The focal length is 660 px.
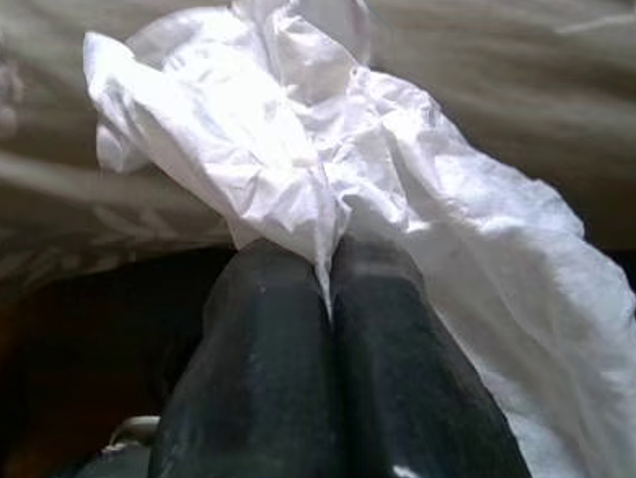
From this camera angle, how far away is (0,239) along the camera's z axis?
281mm

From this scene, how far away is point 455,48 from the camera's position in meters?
0.256

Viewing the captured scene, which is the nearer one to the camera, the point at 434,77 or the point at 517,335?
the point at 517,335

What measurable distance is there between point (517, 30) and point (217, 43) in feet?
0.600

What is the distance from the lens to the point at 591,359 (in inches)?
4.13

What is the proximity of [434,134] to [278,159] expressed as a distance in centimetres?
3.1

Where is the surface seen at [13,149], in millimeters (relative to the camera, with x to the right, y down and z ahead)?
(-121, -35, 252)

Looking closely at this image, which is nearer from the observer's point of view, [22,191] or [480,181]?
[480,181]

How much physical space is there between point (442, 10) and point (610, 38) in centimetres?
7.0

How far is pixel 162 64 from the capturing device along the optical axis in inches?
4.29

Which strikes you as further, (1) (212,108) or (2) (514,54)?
(2) (514,54)

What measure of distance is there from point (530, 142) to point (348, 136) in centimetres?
17.7

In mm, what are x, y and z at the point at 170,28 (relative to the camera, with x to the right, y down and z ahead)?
(-26, -36, 110)

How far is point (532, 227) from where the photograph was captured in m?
0.106

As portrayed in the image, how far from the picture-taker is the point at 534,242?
0.344 ft

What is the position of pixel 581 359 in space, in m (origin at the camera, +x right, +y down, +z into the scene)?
(0.042, 0.019, 0.106)

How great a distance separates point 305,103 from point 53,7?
6.74 inches

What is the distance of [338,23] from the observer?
0.119m

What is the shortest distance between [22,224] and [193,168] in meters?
0.206

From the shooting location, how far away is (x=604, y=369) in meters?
0.104

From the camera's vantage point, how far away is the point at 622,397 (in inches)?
4.06
